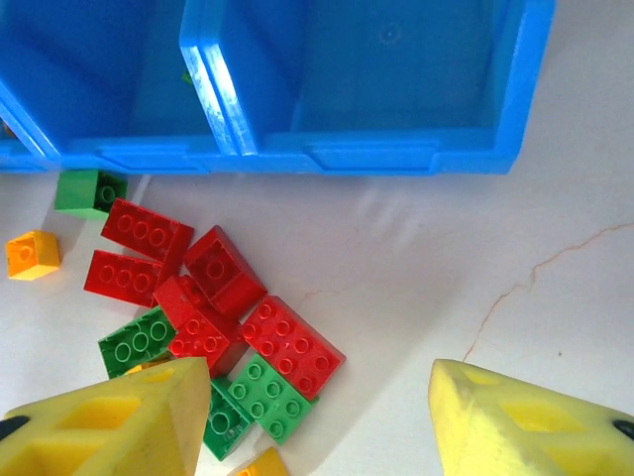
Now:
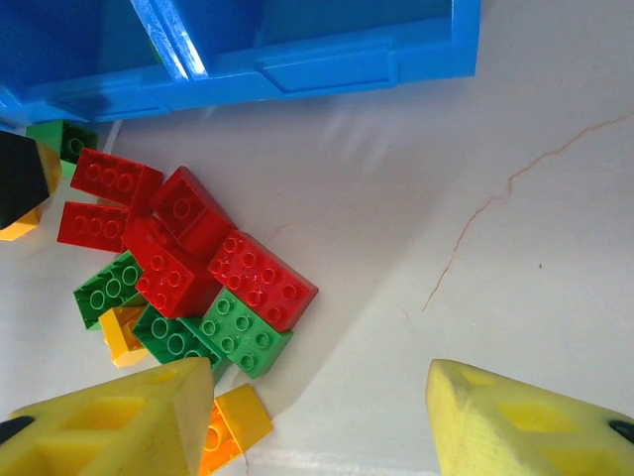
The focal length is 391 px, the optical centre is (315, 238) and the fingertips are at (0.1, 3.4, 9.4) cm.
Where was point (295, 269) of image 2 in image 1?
[326, 338]
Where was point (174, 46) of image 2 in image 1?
[229, 125]
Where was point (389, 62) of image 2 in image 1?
[433, 159]
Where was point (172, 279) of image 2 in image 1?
[208, 344]
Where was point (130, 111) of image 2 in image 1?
[167, 168]
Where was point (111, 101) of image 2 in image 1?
[152, 160]
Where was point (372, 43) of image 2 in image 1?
[419, 142]
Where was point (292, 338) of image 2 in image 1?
[318, 404]
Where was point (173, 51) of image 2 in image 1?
[227, 129]
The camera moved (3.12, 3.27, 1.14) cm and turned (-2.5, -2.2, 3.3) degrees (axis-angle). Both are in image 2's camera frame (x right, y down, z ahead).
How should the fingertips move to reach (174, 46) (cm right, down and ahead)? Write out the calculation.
In image 1: (229, 125)
Lens distortion: small
Corrected for the turn = (229, 125) rotated by (2.5, 2.2, -3.3) degrees = (237, 112)
Shift in y = 112 − 46 = 66 px
Pixels from centre = 112 − 238 = -126 px
Depth = (focal length × move down − pixels from centre × move ahead) ÷ shift = (391 × 3.27 − (-126) × 1.14) ÷ 66 = (1278.57 − (-143.64)) ÷ 66 = 1422.21 ÷ 66 = 21.5 cm
Right of the camera = (x − centre x) × depth ÷ focal length = (174 − 315) × 21.5 ÷ 391 = -7.8 cm
Down from the camera = (y − centre y) × depth ÷ focal length = (46 − 238) × 21.5 ÷ 391 = -10.6 cm
From the fingertips = (right, down, depth) − fingertips = (-7.8, -10.6, 21.5) − (0.1, 3.4, 9.4) = (-7.9, -14.0, 12.1) cm
Would the fingertips close on that exact spot? no
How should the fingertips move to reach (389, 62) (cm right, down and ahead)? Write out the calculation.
In image 1: (433, 159)
Lens distortion: small
Corrected for the turn = (433, 159) rotated by (2.5, 2.2, -3.3) degrees = (446, 133)
Shift in y = 133 − 62 = 71 px
Pixels from centre = 133 − 238 = -105 px
Depth = (focal length × move down − pixels from centre × move ahead) ÷ shift = (391 × 3.27 − (-105) × 1.14) ÷ 71 = (1278.57 − (-119.7)) ÷ 71 = 1398.27 ÷ 71 = 19.7 cm
Right of the camera = (x − centre x) × depth ÷ focal length = (389 − 315) × 19.7 ÷ 391 = 3.7 cm
Down from the camera = (y − centre y) × depth ÷ focal length = (62 − 238) × 19.7 ÷ 391 = -8.9 cm
From the fingertips = (right, down, depth) − fingertips = (3.7, -8.9, 19.7) − (0.1, 3.4, 9.4) = (3.6, -12.3, 10.3) cm
Would the fingertips close on that exact spot? no
